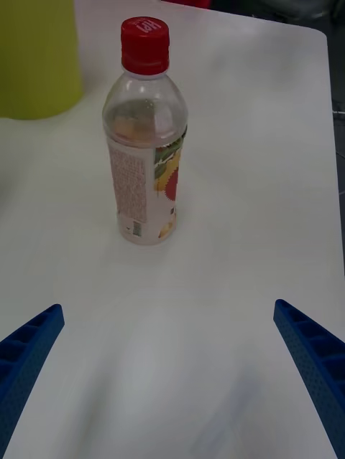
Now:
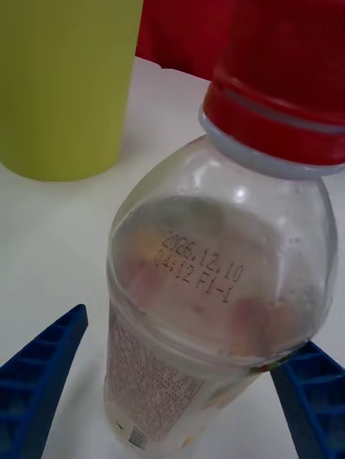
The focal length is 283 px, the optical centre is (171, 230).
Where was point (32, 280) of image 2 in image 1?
[52, 180]
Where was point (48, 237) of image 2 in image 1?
[51, 154]
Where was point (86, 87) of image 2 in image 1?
[47, 38]
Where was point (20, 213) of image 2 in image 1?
[27, 143]
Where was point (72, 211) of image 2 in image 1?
[61, 136]
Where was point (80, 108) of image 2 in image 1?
[47, 56]
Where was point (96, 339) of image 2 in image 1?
[100, 201]
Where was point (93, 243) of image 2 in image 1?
[82, 152]
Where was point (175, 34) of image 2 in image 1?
out of view
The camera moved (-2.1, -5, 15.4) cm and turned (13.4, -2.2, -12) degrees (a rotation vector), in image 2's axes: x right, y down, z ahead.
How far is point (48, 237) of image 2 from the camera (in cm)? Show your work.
In image 1: (51, 154)
Lens distortion: small
Without the rotation = (51, 154) rotated by (-13.4, 2.2, 12) degrees = (79, 201)
Parallax in y = 201 − 237 = -36 px
Pixels from centre = 201 − 230 = -29 px
Depth = (focal length × move down − pixels from centre × move ahead) ÷ parallax = (283 × (-5) − (-29) × 15.4) ÷ (-36) = (-1415 − (-446.6)) ÷ (-36) = -968.4 ÷ (-36) = 26.9 cm
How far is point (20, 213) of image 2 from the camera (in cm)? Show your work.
In image 1: (27, 143)
Lens distortion: small
Without the rotation = (27, 143) rotated by (-13.4, 2.2, 12) degrees = (60, 188)
Parallax in x = 60 − 20 = 40 px
Pixels from centre = 60 − 171 = -111 px
Depth = (focal length × move right − pixels from centre × move ahead) ÷ parallax = (283 × (-2.1) − (-111) × 15.4) ÷ 40 = (-594.3 − (-1709.4)) ÷ 40 = 1115.1 ÷ 40 = 27.9 cm
